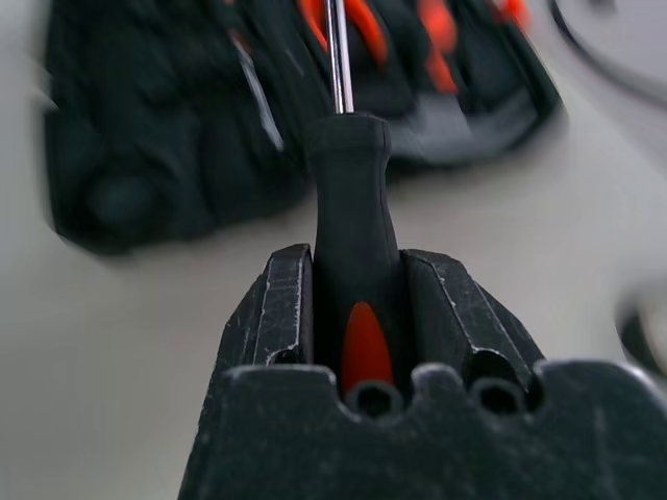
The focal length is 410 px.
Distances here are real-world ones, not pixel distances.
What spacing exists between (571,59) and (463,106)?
116mm

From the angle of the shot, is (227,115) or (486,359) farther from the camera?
(227,115)

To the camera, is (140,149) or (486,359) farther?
(140,149)

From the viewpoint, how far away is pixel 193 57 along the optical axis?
24.9cm

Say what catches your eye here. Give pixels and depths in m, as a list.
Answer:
- black tool case (210, 125): 0.228 m
- held screwdriver (353, 208): 0.095 m

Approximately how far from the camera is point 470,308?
0.068 m

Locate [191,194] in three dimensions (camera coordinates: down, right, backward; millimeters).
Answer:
(-26, -68, -202)

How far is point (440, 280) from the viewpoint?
0.256 ft

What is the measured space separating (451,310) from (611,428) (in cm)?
2.6

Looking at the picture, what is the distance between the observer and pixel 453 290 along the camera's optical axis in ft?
0.242

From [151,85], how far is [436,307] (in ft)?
0.761

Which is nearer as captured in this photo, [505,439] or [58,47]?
[505,439]

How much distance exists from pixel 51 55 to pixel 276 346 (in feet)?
0.886

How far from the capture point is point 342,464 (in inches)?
1.91

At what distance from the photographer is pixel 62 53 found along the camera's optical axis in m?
0.246

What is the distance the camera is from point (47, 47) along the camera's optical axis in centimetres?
24.2

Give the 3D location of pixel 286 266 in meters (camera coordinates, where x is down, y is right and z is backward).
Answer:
(0.004, -0.009, -0.084)

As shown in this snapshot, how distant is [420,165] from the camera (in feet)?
0.791
